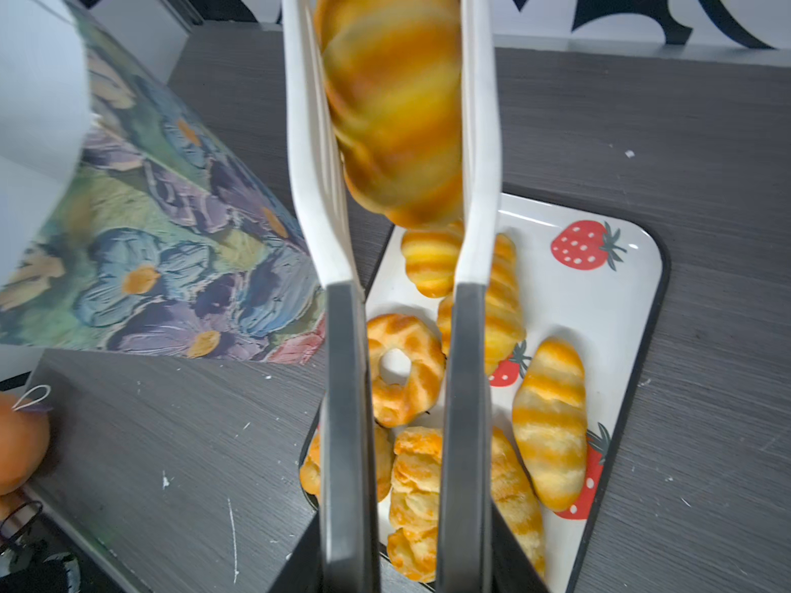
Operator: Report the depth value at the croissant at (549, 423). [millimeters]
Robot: 274 mm
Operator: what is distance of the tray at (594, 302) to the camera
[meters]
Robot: 0.317 m
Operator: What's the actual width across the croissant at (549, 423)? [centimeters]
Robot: 5.8 cm
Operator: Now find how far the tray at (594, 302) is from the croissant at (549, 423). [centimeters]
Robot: 11.7 cm
